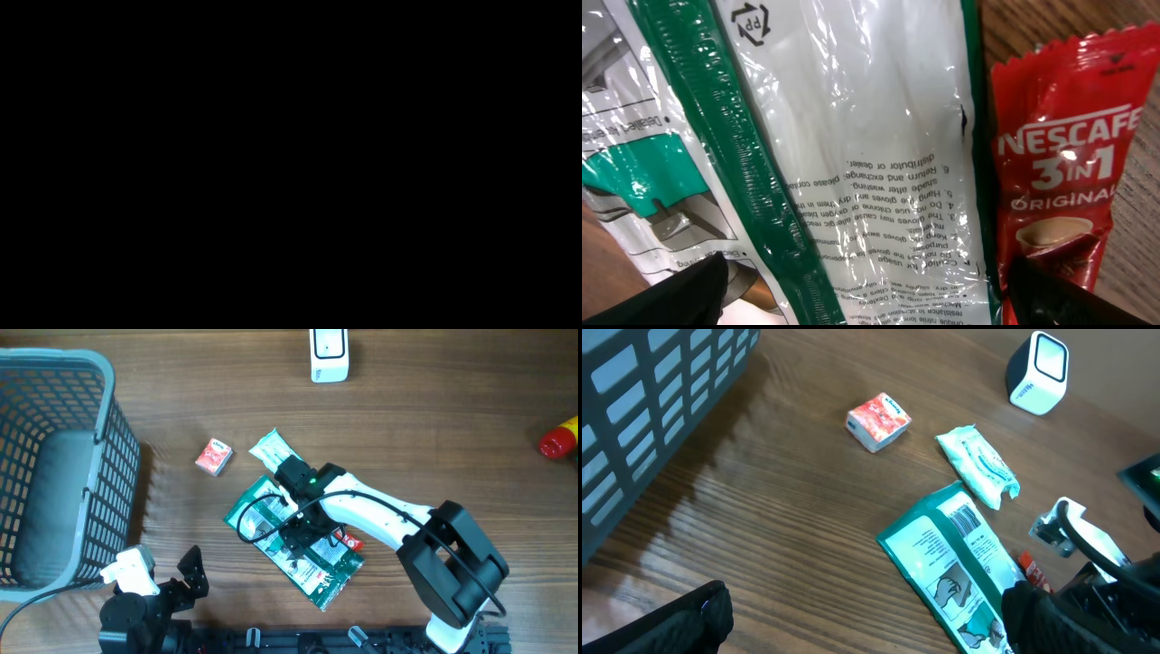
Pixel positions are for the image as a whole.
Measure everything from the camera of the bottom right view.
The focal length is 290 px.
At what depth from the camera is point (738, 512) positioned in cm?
27.0

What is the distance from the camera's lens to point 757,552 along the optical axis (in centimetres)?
25.9

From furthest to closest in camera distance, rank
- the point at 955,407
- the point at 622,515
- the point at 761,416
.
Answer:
the point at 955,407 > the point at 761,416 > the point at 622,515

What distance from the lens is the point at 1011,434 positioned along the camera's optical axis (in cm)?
49.9

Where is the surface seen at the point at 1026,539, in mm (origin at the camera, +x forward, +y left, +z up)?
(391, -207, -62)

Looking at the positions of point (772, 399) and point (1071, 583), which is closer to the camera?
point (1071, 583)

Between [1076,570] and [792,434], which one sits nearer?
[792,434]

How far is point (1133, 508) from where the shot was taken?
1.748 ft

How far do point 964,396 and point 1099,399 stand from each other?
0.416m

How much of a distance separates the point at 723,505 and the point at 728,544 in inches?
1.49

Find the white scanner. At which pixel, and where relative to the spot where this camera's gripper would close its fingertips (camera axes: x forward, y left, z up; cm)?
(1038,373), offset (41.3, -29.3, 24.2)

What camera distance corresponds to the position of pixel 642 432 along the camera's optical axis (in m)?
0.198

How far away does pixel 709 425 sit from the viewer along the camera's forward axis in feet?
0.986

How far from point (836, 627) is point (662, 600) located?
13.6 cm

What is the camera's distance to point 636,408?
0.179 m

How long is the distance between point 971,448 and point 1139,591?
233 millimetres

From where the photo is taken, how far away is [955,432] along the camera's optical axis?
1.321 feet

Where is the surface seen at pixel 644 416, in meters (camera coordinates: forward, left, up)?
(0.191, 0.150, 0.050)
